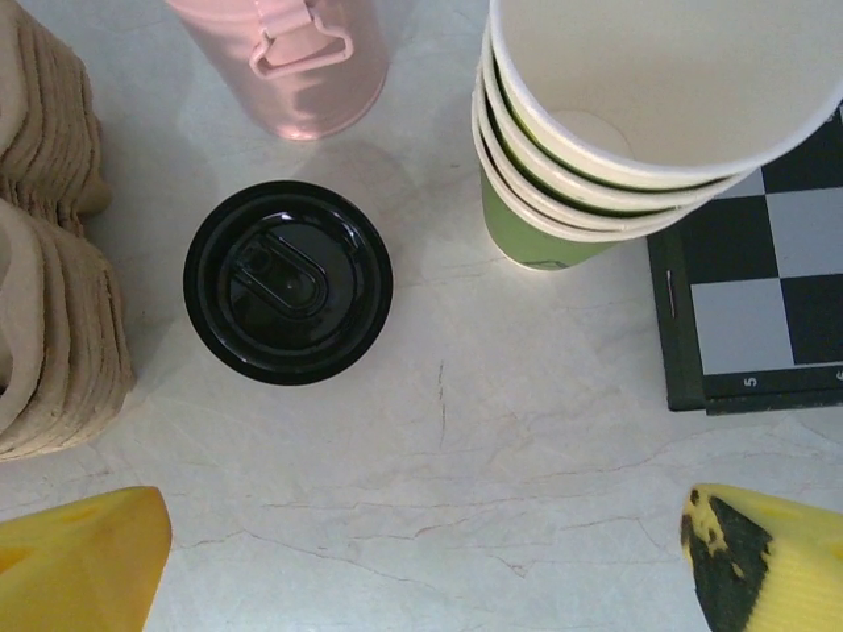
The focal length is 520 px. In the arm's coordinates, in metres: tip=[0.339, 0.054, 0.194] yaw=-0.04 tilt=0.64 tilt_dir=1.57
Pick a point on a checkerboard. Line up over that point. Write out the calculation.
Checkerboard: at (764, 302)
Going straight down, the gripper lands at: (433, 445)
Error right in the picture ≈ 0.153 m
Error up in the picture ≈ 0.064 m
Picture right, in the arm's axes = (cos(yaw), sin(yaw)) = (cos(-0.04), sin(-0.04)) = (0.999, -0.040)
Picture up, in the arm's axes = (-sin(yaw), cos(yaw)) = (0.040, 0.999)
Move = error right * picture right + error up * picture up = 0.153 * (0.999, -0.040) + 0.064 * (0.040, 0.999) = (0.155, 0.058) m
Goal = tip + move = (0.339, 0.054) + (0.155, 0.058) = (0.494, 0.112) m
Distance to move = sqrt(0.155^2 + 0.058^2) = 0.165 m
Lined up before the move (within 0.02 m)? 0.165 >= 0.02, so no
